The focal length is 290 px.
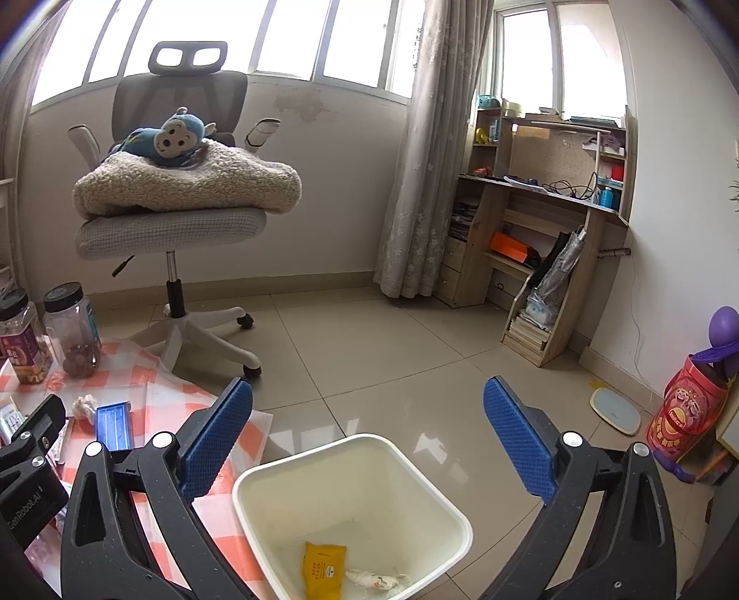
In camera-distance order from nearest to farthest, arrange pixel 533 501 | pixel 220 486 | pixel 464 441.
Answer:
pixel 220 486, pixel 533 501, pixel 464 441

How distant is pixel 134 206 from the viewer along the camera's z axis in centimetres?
40.8

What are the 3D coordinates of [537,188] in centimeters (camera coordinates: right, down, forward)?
(67.0, -45.4, 92.7)

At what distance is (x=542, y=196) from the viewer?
1065 mm

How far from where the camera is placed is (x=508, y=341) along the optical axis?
1.202m

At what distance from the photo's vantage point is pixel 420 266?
4.587ft

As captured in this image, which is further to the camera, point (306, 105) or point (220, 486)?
point (306, 105)

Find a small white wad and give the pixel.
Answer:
(372, 579)

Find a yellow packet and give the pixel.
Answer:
[324, 570]

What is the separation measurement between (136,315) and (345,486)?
1.197m

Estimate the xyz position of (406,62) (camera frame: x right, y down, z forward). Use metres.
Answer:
(0.208, -1.365, 1.187)

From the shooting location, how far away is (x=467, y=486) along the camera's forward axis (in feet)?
1.824

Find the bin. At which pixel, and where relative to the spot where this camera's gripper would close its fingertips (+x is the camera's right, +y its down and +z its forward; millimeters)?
(351, 466), offset (-27, 204, 237)

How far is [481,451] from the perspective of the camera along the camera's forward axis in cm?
65.8

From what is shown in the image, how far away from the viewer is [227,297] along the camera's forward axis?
4.165 feet

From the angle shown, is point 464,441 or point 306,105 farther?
point 306,105

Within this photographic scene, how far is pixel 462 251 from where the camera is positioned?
1413mm

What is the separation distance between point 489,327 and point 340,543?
4.033ft

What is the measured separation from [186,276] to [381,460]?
48.16 inches

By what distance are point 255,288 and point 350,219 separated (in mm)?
600
